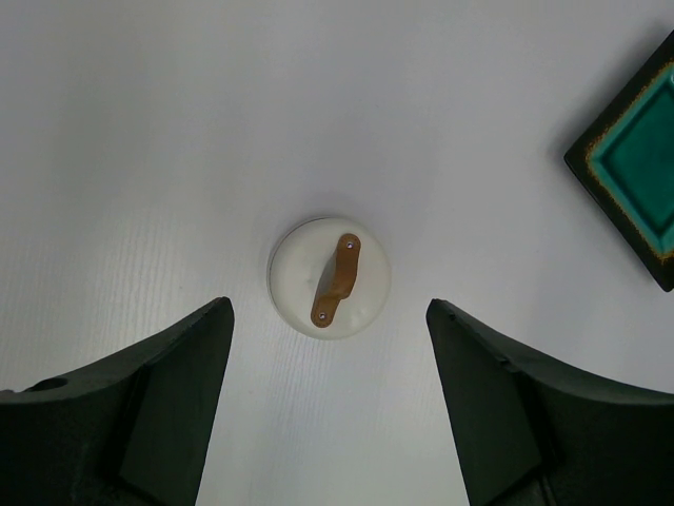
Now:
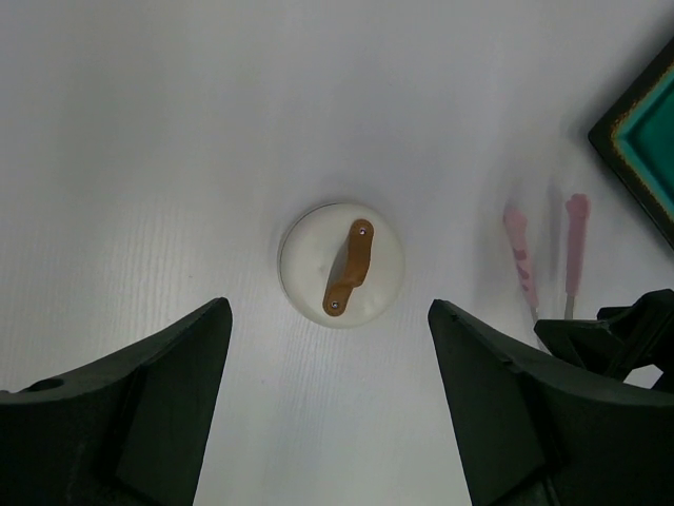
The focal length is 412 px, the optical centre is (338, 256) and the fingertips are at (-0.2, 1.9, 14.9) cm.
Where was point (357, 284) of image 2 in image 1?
[344, 296]
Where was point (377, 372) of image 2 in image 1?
[363, 384]
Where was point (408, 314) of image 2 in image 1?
[394, 327]
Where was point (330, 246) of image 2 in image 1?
[318, 259]
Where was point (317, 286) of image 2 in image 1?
[305, 298]
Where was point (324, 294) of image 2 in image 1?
[312, 306]
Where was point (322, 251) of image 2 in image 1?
[311, 264]
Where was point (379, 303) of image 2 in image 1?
[366, 315]
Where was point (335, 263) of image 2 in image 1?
[323, 275]
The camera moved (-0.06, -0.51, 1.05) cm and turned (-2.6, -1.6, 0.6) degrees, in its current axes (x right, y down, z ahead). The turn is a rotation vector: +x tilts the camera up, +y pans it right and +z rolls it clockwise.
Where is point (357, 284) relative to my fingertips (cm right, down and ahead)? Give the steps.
In image 1: (344, 296)
Lens distortion: small
Without the rotation = (344, 296) rotated by (2.6, 1.6, -0.6) degrees = (356, 277)
Shift in y = 277 - 284 = -7 px, too small to triangulate
Depth ≈ 32.4 cm
Right of the camera = (x - centre x) × depth / focal length = (357 - 338) × 32.4 / 412 = 1.5 cm
Down from the camera = (y - centre y) × depth / focal length = (284 - 256) × 32.4 / 412 = 2.2 cm
Offset = (right, down, depth) - fingertips = (1.5, 2.2, 32.4) - (-0.2, 1.9, 14.9) = (1.7, 0.3, 17.5) cm
Between the fingers? no
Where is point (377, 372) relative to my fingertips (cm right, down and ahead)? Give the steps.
In image 1: (363, 384)
Lens distortion: small
Without the rotation = (363, 384) rotated by (2.6, 1.6, -0.6) degrees = (375, 364)
Shift in y = 364 - 372 = -8 px, too small to triangulate
Depth ≈ 37.8 cm
Right of the camera = (x - centre x) × depth / focal length = (377 - 338) × 37.8 / 412 = 3.6 cm
Down from the camera = (y - centre y) × depth / focal length = (372 - 256) × 37.8 / 412 = 10.6 cm
Offset = (right, down, depth) - fingertips = (3.6, 10.6, 37.8) - (-0.2, 1.9, 14.9) = (3.8, 8.7, 22.9) cm
Between the fingers? no
